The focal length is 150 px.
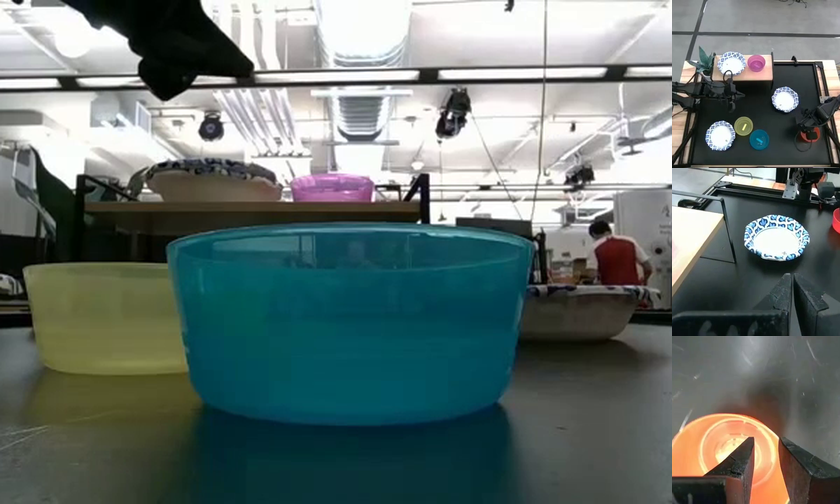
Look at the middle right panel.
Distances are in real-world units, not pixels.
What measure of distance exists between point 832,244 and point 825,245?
0.083ft

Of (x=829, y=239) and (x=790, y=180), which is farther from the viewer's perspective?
(x=790, y=180)

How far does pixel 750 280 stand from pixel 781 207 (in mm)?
360

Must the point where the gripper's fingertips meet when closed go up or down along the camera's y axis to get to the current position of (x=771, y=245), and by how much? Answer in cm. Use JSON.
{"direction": "up", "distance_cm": 4.1}

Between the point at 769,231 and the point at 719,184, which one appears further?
the point at 719,184

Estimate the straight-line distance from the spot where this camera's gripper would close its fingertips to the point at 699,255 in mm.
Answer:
187

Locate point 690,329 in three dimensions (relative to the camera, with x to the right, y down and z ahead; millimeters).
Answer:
(-15, 18, 38)

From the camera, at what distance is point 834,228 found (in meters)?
0.506

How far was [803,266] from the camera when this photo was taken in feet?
1.327

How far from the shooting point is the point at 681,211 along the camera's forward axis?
1.058 feet

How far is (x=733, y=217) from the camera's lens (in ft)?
1.863

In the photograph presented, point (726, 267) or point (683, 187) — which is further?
point (683, 187)

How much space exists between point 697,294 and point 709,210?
347 millimetres

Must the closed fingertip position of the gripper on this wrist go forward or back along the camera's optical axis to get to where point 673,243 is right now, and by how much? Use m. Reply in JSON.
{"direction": "forward", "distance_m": 0.155}

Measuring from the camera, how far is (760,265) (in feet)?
1.362

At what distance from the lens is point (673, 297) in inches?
14.49

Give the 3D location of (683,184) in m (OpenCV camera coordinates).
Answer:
(-1.279, -1.206, 2.919)

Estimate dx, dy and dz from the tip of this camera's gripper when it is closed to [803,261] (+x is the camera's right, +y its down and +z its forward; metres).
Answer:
(0.110, 0.007, 0.309)

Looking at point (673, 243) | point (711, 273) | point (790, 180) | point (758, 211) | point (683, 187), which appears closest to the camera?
point (673, 243)

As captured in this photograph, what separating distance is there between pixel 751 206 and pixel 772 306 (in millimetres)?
595

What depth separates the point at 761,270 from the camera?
0.404m

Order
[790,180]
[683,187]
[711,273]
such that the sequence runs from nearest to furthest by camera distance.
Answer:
1. [711,273]
2. [790,180]
3. [683,187]

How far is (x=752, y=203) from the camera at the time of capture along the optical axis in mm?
632

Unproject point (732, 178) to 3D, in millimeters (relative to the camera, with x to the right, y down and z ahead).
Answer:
(-113, -369, 785)

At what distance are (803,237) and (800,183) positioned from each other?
0.242 m

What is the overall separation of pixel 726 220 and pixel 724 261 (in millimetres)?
141

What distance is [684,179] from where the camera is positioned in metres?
3.050
